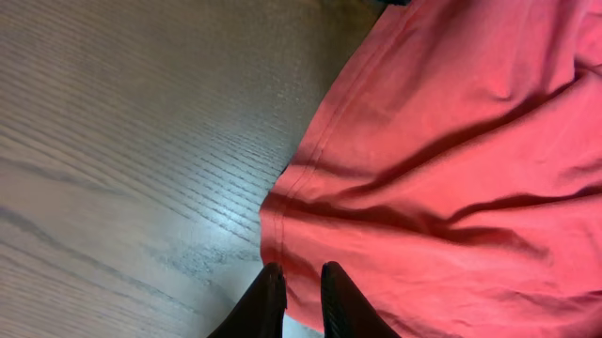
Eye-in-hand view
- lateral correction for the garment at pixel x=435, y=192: Right
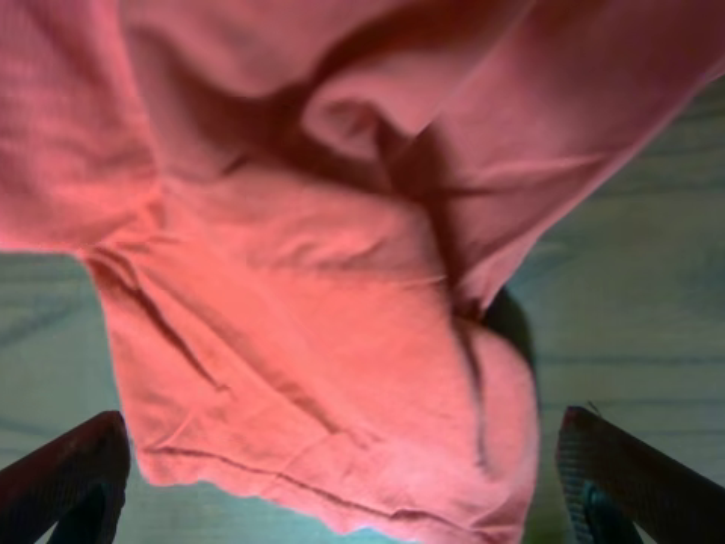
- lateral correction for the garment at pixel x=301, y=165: Left
